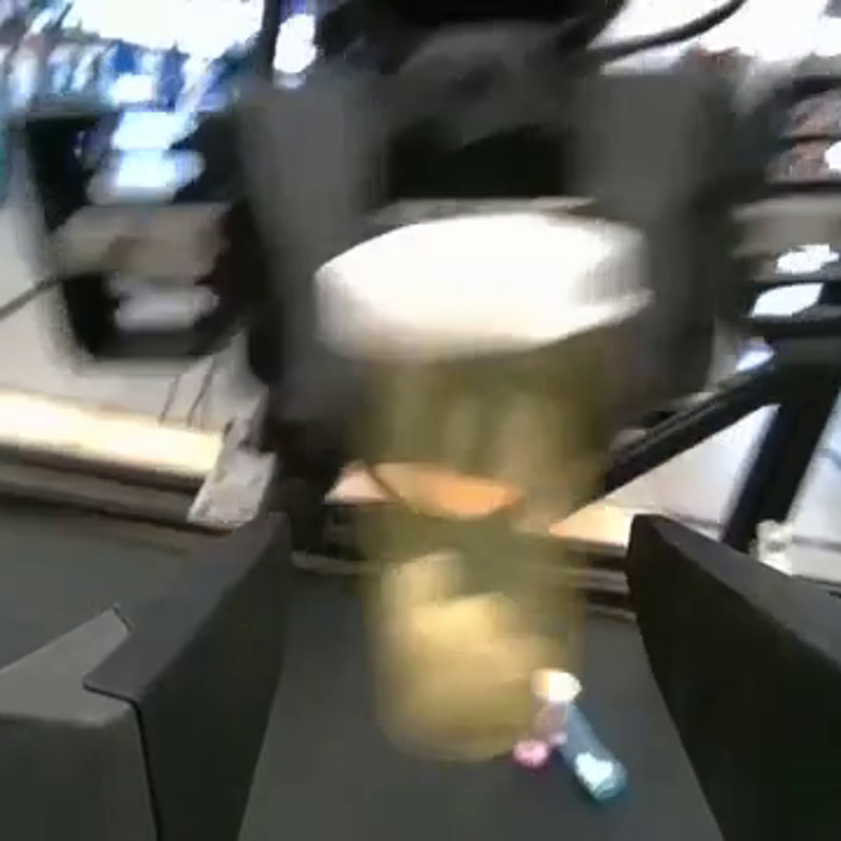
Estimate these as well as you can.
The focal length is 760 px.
gripper-frame offset to the white cap located at (498, 281) - 0.1in to the right / 1.7in up / 0.7in back
